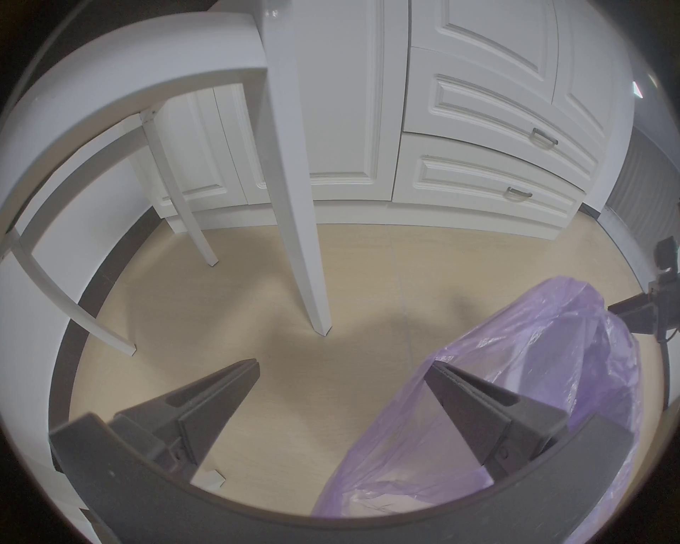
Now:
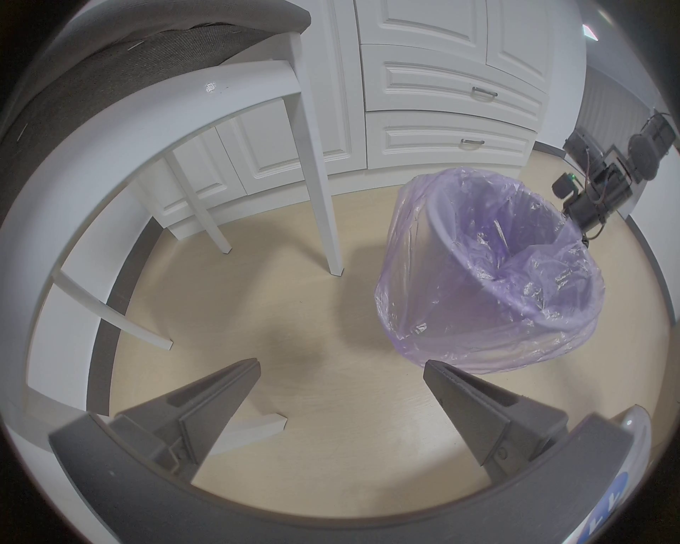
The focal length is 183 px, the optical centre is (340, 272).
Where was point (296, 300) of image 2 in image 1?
[265, 351]
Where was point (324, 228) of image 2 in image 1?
[304, 289]
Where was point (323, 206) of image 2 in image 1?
[302, 265]
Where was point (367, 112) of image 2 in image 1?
[404, 132]
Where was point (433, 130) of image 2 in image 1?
[478, 170]
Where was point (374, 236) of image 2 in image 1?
[380, 289]
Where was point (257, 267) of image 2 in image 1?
[236, 294]
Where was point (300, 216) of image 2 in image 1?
hidden
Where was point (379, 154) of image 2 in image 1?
[409, 187]
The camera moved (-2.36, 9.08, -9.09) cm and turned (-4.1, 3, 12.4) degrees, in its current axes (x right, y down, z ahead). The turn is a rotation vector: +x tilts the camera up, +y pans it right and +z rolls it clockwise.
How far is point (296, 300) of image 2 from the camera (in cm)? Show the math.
Same point in image 1: (265, 351)
Lens distortion: too large to triangulate
Estimated depth ~ 40.5 cm
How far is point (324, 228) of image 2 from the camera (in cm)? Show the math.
Same point in image 1: (304, 289)
Lens distortion: small
Corrected for the turn = (304, 289) rotated by (4.1, -3, -12.4) degrees = (297, 284)
Shift in y = 284 - 228 = 56 px
Pixels from centre = 284 - 272 = 12 px
Depth = (focal length * move down - pixels from centre * move ahead) / shift = (183 * 9.08 - 12 * (-9.09)) / 56 = (1661.64 - (-109.08)) / 56 = 1770.72 / 56 = 31.6 cm
